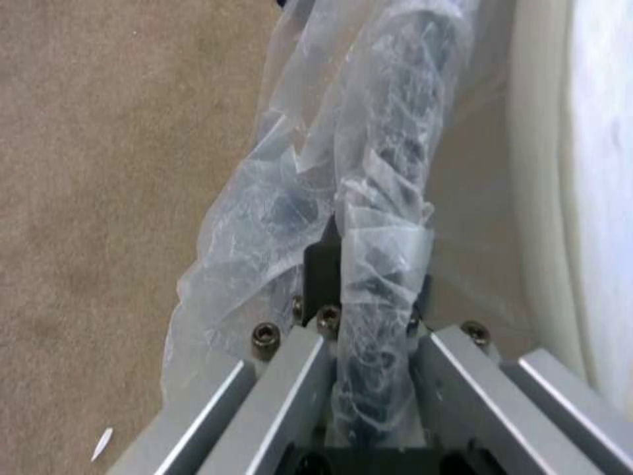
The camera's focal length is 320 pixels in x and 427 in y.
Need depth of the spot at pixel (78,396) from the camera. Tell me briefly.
Close to 35.7 centimeters.
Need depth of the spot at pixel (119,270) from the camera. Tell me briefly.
Close to 39.7 centimeters.
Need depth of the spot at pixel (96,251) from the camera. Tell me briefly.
Close to 39.8 centimeters.
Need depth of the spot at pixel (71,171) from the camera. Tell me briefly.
Close to 41.8 centimeters.
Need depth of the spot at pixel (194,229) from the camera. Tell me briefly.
Close to 42.6 centimeters.
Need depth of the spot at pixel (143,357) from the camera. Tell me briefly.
Close to 37.7 centimeters.
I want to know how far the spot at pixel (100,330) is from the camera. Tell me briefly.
Looks like 37.7 centimeters.
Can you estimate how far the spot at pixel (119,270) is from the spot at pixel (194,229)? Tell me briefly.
They're about 9.8 centimeters apart.
